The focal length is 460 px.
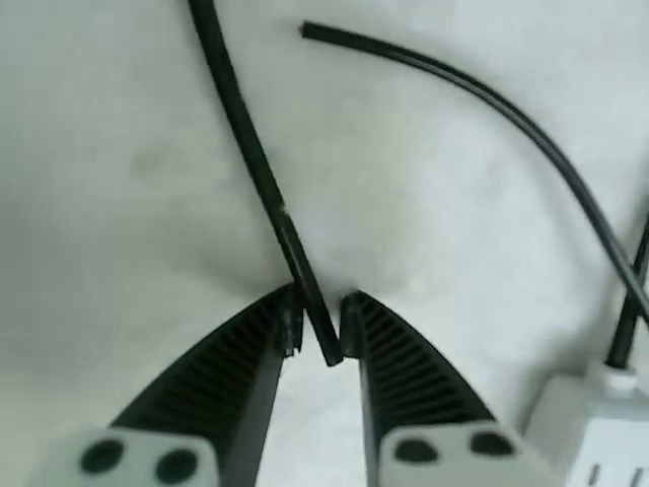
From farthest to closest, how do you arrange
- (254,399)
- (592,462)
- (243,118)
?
(592,462) → (243,118) → (254,399)

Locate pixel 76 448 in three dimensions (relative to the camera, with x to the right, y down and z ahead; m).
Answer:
(-0.039, 0.034, 0.074)

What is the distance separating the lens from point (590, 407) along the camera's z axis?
0.461 feet

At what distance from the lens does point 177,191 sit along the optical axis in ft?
0.398

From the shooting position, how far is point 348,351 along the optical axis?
0.121 meters

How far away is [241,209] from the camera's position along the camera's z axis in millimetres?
125

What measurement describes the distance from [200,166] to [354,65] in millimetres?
47

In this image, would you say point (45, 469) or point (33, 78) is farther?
point (33, 78)

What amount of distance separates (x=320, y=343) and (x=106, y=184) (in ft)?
0.241

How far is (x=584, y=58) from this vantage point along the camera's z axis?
4.52 inches

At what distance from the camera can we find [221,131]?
0.386ft

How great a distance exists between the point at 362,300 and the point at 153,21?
8.7cm

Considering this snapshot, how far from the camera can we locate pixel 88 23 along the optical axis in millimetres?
107

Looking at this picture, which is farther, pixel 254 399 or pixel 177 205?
pixel 177 205

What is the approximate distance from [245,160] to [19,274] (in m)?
0.072

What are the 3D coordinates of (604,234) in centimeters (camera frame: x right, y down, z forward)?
(7.9, -0.1, 12.8)

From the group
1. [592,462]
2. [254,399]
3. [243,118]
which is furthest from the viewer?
[592,462]

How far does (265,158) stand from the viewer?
120 mm

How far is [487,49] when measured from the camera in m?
0.113

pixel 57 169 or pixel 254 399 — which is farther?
pixel 57 169

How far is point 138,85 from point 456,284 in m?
0.102

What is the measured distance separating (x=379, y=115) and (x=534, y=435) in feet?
0.395

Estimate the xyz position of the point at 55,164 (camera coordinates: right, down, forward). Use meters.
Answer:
(-0.068, -0.019, 0.119)
